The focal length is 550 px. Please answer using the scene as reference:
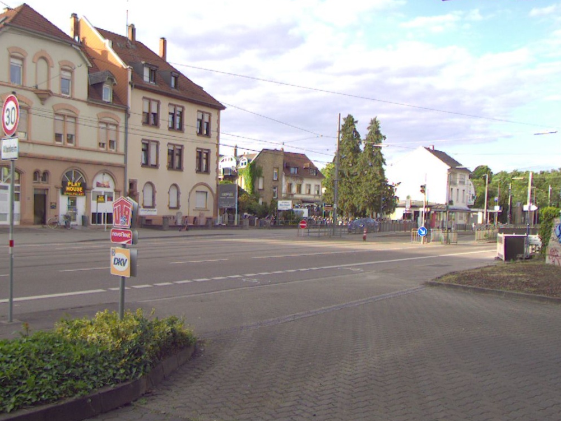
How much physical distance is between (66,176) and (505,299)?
112 feet

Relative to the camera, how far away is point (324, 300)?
11453 millimetres

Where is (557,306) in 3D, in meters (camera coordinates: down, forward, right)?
(1.63, 10.45, 4.76)

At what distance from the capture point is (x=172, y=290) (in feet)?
39.3

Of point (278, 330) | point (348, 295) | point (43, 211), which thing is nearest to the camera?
point (278, 330)

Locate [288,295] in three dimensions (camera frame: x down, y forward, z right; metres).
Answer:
(1.72, 11.82, 0.14)

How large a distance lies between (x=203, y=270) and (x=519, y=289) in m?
7.97

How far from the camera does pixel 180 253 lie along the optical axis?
66.2 ft

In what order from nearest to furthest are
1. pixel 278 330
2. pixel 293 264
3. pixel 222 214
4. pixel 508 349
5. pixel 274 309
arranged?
pixel 508 349
pixel 278 330
pixel 274 309
pixel 293 264
pixel 222 214

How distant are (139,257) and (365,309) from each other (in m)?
10.2

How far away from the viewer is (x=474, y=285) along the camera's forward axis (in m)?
13.2

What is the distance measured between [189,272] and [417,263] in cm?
874

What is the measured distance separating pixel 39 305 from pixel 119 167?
35.6m

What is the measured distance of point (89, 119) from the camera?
1593 inches

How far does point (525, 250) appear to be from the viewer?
929 inches

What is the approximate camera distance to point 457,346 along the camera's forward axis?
734 cm

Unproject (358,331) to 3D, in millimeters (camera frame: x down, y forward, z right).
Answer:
(1694, 8267, 1115)

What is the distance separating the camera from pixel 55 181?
124 ft

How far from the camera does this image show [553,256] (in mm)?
20356

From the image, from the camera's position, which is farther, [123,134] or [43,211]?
[123,134]

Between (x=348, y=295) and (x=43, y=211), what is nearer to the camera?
(x=348, y=295)

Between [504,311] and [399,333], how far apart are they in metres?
2.95

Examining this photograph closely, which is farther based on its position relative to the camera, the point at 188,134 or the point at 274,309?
the point at 188,134
